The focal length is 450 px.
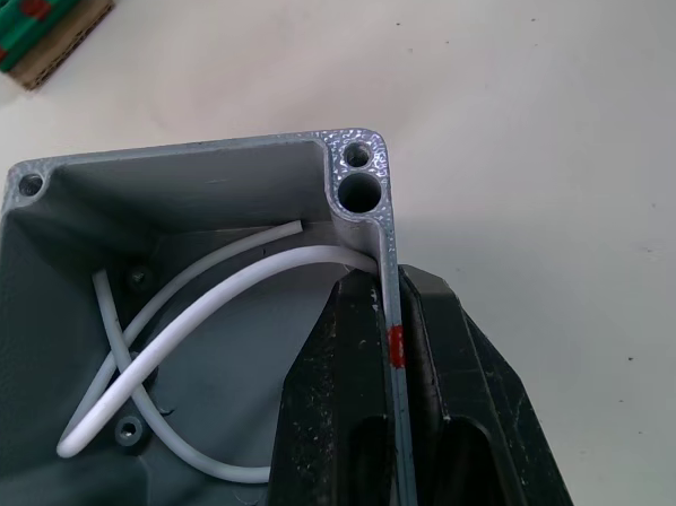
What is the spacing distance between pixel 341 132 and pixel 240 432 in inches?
2.88

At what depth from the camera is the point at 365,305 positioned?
0.244 ft

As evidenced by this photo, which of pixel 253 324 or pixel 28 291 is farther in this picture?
pixel 253 324

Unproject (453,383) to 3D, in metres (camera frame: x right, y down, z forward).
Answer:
(0.016, 0.018, 0.061)

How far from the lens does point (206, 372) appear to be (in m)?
0.109

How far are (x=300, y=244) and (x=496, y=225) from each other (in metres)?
0.051

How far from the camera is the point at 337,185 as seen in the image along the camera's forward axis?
7.7 cm

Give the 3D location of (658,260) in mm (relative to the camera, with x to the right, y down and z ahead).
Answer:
(77, 2, 105)

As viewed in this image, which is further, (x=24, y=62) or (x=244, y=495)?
(x=24, y=62)

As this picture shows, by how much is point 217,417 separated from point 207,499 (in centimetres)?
1.8

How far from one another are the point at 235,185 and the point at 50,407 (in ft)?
0.188

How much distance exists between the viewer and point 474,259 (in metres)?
0.112

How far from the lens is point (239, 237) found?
11.8 centimetres

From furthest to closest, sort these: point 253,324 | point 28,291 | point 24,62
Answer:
1. point 24,62
2. point 253,324
3. point 28,291

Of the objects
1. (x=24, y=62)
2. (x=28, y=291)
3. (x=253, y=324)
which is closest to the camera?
(x=28, y=291)

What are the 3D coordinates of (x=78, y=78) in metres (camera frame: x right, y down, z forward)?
(-0.091, -0.062, 0.154)

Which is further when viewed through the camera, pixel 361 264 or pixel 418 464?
pixel 361 264

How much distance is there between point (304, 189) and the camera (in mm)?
95

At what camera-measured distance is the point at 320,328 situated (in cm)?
7.1

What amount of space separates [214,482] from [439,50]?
0.440 ft

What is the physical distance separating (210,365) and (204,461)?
0.071 feet

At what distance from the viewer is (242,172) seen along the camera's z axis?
0.282 feet

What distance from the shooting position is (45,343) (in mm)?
88
